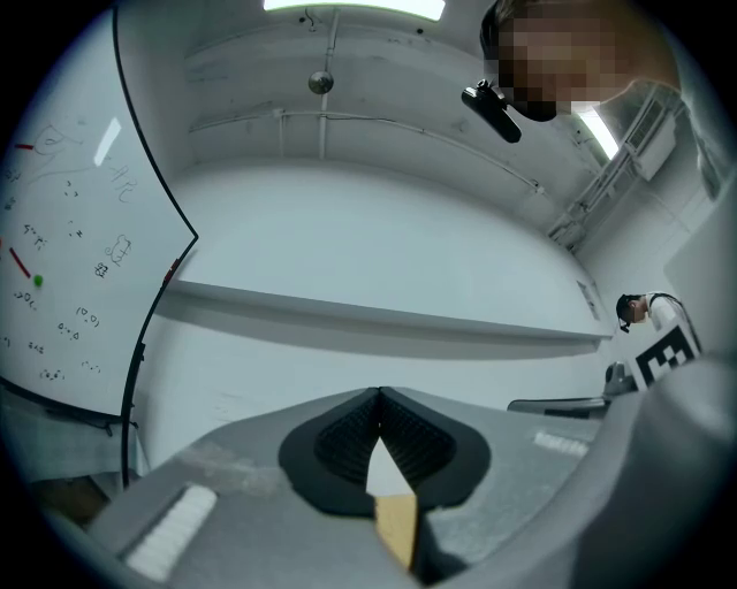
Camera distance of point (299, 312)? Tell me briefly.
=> 28.8 in.
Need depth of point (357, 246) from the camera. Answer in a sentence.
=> The depth is 32.1 in.
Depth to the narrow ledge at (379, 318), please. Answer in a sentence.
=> I'd estimate 29.3 in.
